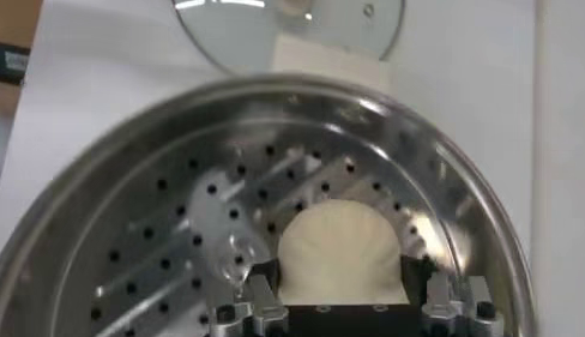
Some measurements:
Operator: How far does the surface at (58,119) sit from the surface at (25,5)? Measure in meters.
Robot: About 0.924 meters apart.
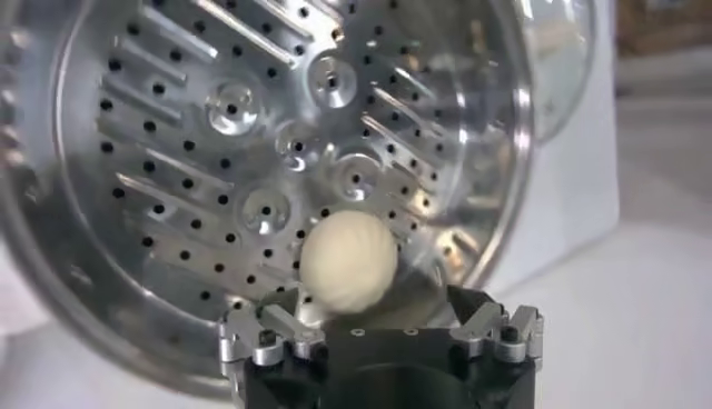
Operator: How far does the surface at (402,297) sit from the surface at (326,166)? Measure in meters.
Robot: About 0.117 meters apart.
